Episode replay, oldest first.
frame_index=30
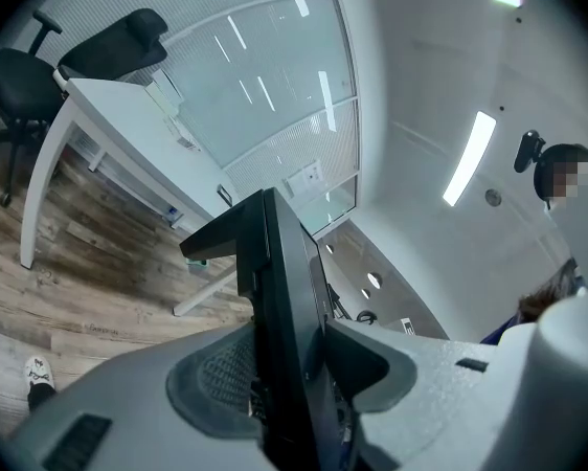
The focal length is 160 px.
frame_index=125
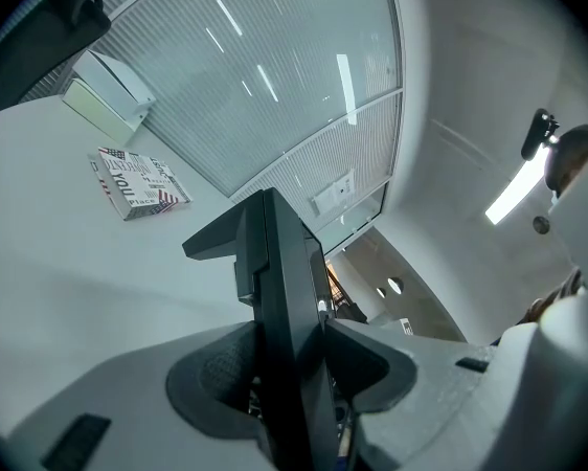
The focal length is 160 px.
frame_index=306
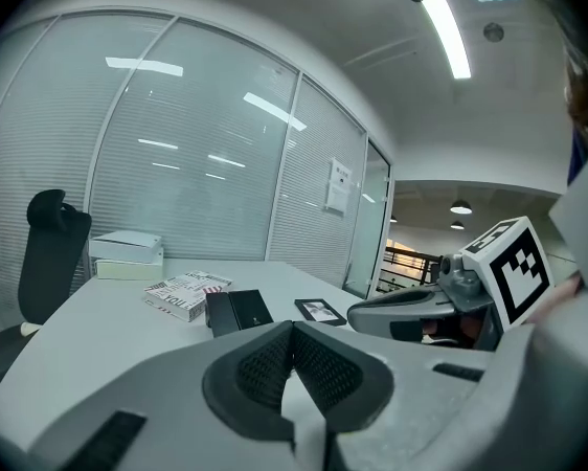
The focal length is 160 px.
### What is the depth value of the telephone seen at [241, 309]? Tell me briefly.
Close to 11.0in.

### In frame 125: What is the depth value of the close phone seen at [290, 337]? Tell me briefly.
Depth: 3.4in.

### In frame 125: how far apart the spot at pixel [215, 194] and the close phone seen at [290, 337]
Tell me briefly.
About 33.0in, straight-line.

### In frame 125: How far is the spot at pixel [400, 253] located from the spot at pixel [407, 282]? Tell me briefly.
About 66.1in apart.

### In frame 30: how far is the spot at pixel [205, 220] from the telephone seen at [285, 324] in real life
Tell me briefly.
It comes to 20.9in.

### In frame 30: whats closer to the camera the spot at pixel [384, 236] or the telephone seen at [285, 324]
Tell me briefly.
It looks like the telephone seen at [285, 324] is nearer.

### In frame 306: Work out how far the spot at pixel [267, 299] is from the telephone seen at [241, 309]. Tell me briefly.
Around 9.4in, point to point.

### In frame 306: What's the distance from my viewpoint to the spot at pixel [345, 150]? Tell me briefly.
Estimated at 60.5in.

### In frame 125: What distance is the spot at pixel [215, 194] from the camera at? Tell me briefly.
It's roughly 30.0in from the lens.

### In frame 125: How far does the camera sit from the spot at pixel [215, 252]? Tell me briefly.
The camera is 5.6in from the spot at pixel [215, 252].

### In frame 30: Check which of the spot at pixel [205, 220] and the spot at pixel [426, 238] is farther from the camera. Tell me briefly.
The farther one is the spot at pixel [426, 238].

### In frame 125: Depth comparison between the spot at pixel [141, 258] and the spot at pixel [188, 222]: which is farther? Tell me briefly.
The spot at pixel [188, 222] is further away.

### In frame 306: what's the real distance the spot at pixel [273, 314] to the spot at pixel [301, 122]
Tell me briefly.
I get 53.7in.

